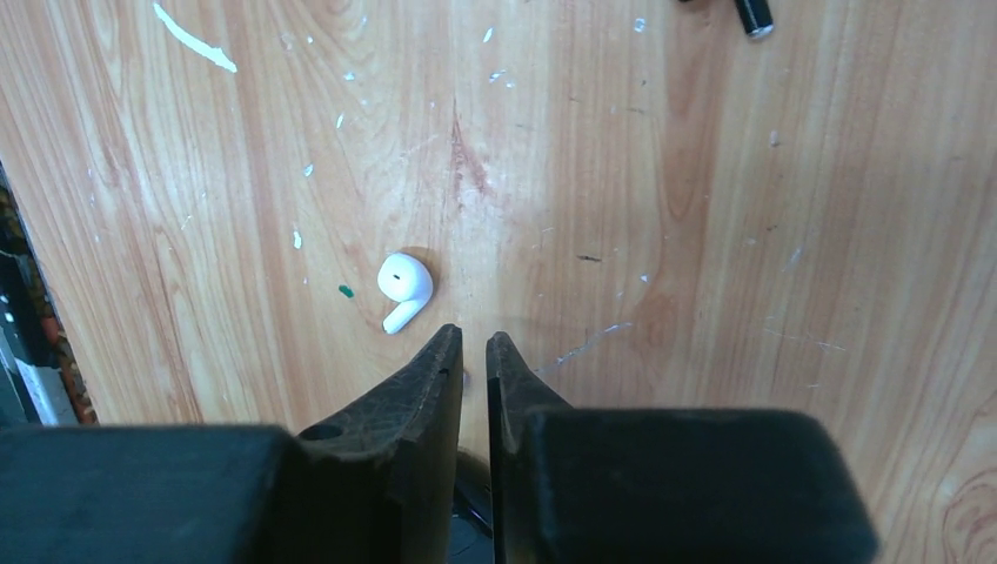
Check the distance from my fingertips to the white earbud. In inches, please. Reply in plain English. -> It measures 1.3 inches.
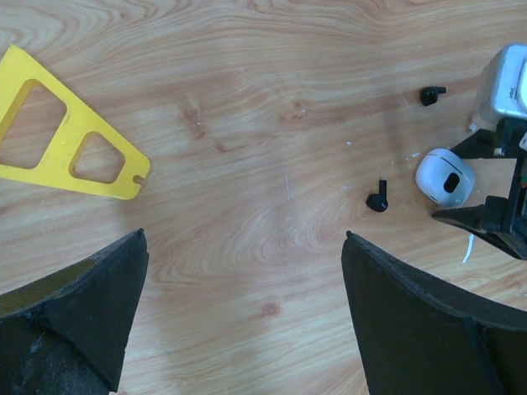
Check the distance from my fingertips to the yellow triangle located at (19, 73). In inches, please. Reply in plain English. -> It measures 8.7 inches.
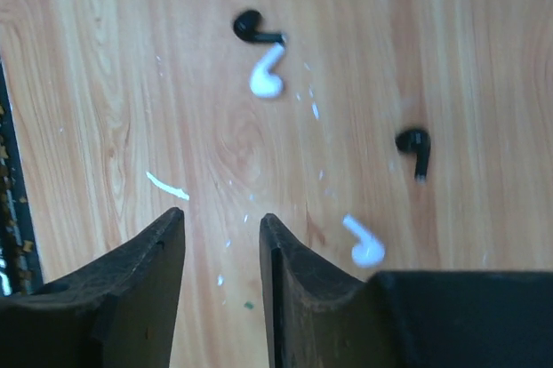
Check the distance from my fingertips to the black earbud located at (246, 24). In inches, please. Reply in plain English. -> It measures 5.0 inches.
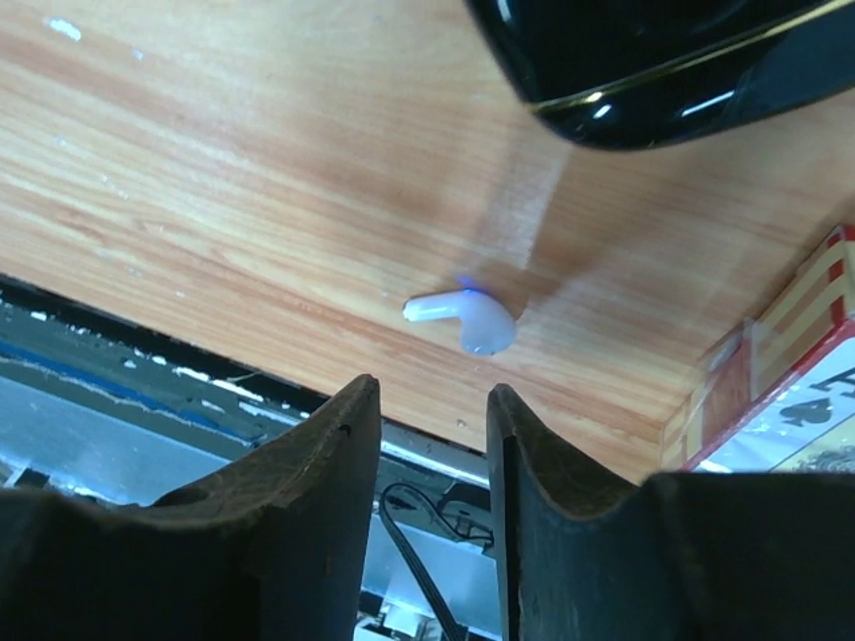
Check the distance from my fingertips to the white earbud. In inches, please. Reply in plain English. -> It measures 0.9 inches.
